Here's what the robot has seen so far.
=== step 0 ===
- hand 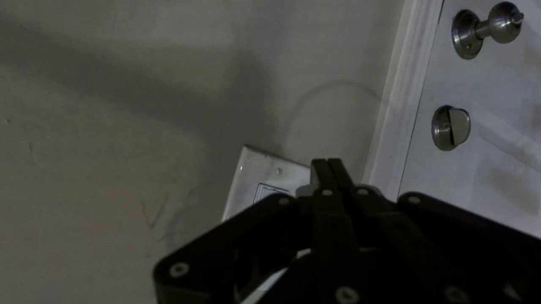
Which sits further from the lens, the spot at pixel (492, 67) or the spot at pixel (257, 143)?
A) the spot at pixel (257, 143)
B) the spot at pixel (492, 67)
B) the spot at pixel (492, 67)

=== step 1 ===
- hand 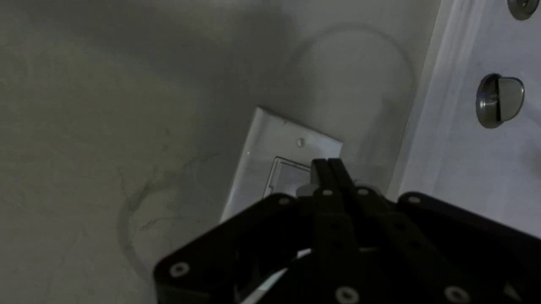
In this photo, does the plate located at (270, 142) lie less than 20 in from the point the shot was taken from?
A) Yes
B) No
A) Yes

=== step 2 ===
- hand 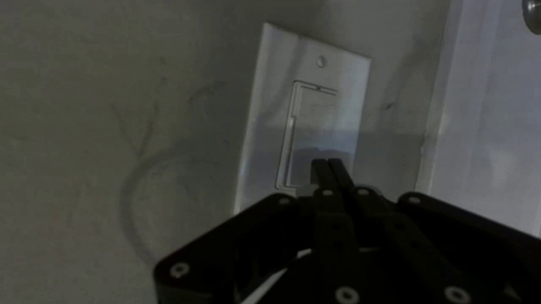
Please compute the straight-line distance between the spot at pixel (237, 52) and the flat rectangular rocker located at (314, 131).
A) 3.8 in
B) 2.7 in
B) 2.7 in

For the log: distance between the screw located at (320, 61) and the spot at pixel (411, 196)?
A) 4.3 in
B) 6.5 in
A) 4.3 in

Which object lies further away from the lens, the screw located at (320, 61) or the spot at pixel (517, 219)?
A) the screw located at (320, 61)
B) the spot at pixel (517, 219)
B) the spot at pixel (517, 219)

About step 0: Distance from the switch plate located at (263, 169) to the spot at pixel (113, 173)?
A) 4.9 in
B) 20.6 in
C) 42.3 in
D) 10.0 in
A) 4.9 in

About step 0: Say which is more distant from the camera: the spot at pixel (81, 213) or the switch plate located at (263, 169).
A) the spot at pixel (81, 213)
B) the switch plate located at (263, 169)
B) the switch plate located at (263, 169)

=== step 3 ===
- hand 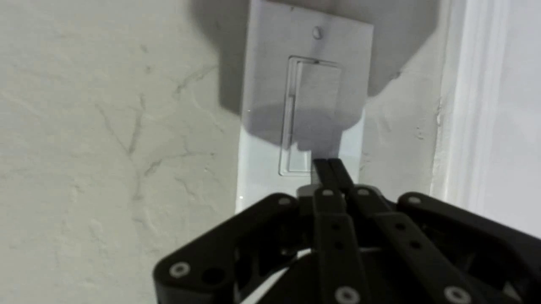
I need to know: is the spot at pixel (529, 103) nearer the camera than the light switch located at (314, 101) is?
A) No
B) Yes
A) No

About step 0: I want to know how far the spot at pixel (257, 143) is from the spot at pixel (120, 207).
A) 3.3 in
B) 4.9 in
B) 4.9 in

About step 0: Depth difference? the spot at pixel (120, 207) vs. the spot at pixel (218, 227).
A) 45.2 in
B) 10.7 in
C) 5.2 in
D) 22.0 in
C) 5.2 in

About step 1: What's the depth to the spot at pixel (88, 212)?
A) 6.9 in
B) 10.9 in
A) 6.9 in

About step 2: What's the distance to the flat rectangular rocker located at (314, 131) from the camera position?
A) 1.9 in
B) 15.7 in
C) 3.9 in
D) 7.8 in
D) 7.8 in

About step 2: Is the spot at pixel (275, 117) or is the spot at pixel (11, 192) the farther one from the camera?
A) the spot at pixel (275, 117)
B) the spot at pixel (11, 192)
A) the spot at pixel (275, 117)

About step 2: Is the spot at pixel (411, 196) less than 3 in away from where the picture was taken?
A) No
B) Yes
A) No

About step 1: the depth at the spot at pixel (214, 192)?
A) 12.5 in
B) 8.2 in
B) 8.2 in

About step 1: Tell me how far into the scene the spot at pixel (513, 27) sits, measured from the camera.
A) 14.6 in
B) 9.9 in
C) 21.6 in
A) 14.6 in

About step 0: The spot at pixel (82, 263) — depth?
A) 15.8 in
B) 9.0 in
B) 9.0 in

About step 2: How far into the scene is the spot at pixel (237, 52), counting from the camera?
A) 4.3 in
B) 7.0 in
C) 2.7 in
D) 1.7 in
B) 7.0 in

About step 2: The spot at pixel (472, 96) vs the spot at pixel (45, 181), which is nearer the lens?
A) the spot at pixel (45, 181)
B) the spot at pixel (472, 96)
A) the spot at pixel (45, 181)

